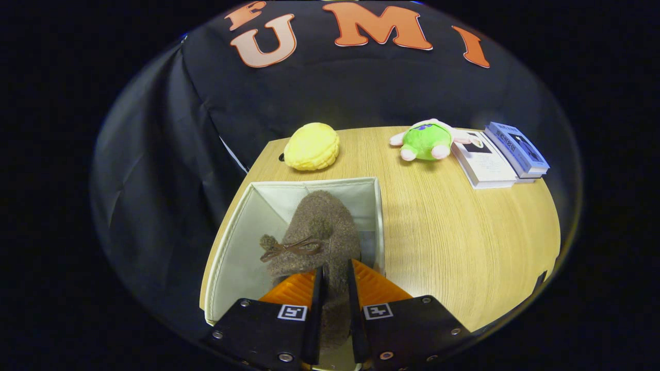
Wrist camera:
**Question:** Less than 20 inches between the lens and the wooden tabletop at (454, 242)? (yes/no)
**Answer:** Yes

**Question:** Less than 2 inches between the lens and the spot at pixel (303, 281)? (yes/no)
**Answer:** No

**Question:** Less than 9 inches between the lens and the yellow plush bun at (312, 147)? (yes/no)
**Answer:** No

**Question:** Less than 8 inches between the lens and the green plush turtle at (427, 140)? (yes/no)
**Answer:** No

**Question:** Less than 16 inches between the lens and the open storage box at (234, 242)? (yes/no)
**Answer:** Yes

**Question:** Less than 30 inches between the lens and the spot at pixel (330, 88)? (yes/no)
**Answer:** Yes

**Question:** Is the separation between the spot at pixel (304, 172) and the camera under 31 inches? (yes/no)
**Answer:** Yes

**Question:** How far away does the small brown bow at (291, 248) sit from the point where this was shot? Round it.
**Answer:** That's 6 inches.

